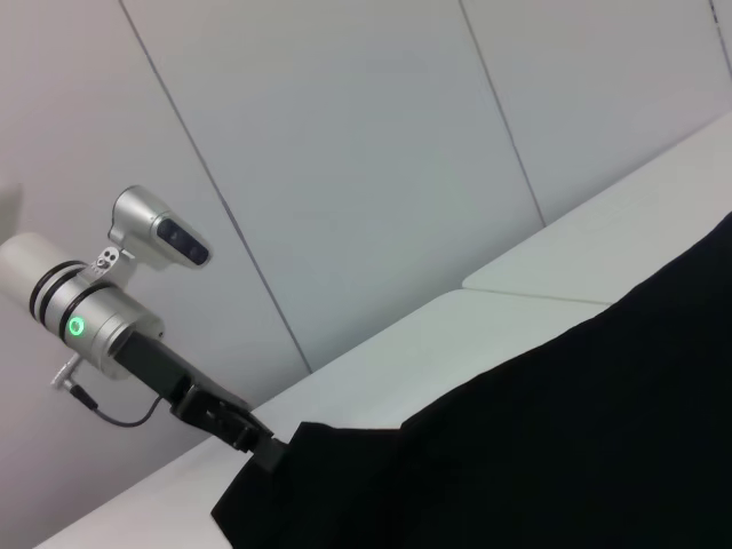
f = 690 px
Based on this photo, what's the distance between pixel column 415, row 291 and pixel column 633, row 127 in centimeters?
41.4 cm
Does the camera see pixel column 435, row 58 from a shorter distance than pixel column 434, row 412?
no
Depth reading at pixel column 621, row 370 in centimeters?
51.0 cm
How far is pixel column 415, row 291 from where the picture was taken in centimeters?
91.5 cm
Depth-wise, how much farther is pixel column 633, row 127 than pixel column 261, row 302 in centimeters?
18.3 cm
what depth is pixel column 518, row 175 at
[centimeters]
95.6 cm
